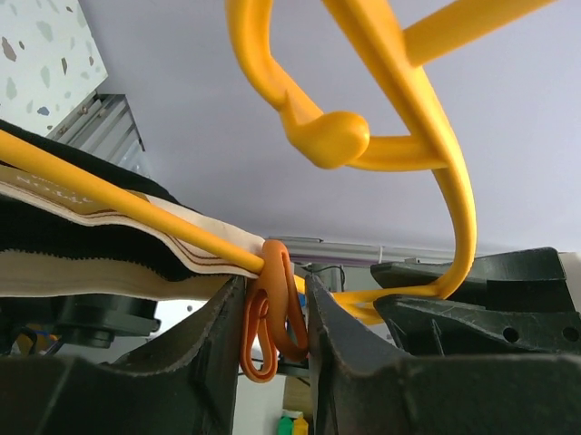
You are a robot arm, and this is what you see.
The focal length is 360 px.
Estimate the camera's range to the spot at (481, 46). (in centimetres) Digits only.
41.6
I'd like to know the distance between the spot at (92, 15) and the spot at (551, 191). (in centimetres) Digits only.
70.8
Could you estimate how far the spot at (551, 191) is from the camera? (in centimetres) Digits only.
56.3
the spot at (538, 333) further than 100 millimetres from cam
yes
